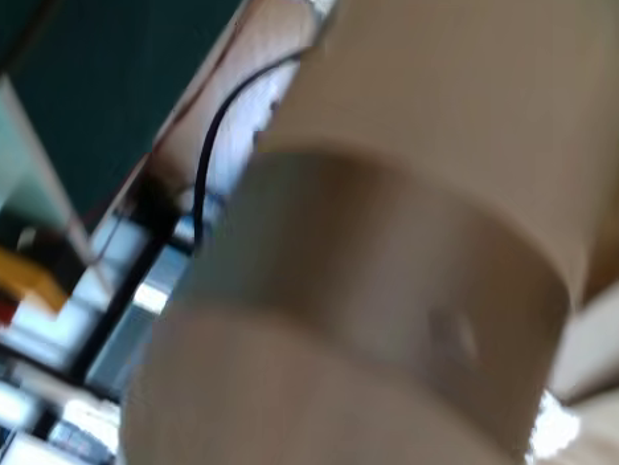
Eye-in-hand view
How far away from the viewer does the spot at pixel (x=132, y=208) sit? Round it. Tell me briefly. The spot at pixel (x=132, y=208) has a depth from the camera of 278 cm.
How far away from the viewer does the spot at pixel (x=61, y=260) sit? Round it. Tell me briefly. The spot at pixel (x=61, y=260) has a depth from the camera of 71 cm.
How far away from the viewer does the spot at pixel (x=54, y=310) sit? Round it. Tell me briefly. The spot at pixel (x=54, y=310) has a depth from the camera of 72 cm.
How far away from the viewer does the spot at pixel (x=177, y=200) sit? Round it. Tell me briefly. The spot at pixel (x=177, y=200) has a depth from the camera of 262 cm.
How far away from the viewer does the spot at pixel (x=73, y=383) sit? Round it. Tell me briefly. The spot at pixel (x=73, y=383) has a depth from the camera of 192 cm.
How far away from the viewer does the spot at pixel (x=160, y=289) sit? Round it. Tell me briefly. The spot at pixel (x=160, y=289) has a depth from the camera of 281 cm.
